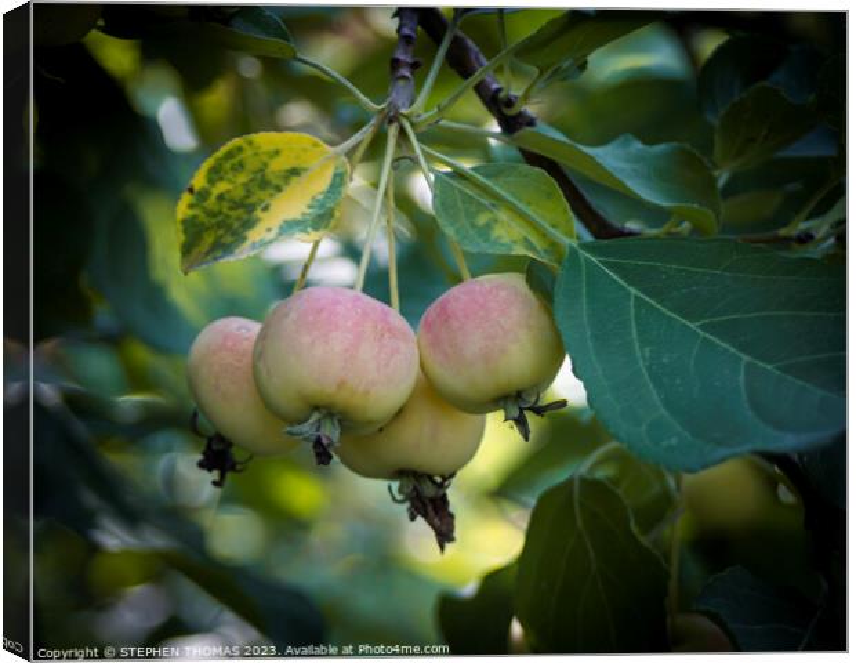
Q: Ignore everything else; how wide is the crabapple near (334, 363)?
[A] 30 mm
[B] 48 mm
[C] 19 mm
[D] 76 mm
A: A
Q: Does the yellow variegated leaf near (258, 196) measure less than 38 mm from side to side?
[A] No
[B] Yes
A: B
Q: What's the camera depth reading for the crabapple near (334, 363)?
[A] 198 mm
[B] 122 mm
[C] 322 mm
[D] 75 mm
A: C
Q: Width of the large green leaf near (704, 347) please.
[A] 45 mm
[B] 9 mm
[C] 15 mm
[D] 26 mm
A: A
Q: Tell me how long the cluster of crabapples near (378, 381) is, end to end.
[A] 70 mm
[B] 26 mm
[C] 43 mm
A: A
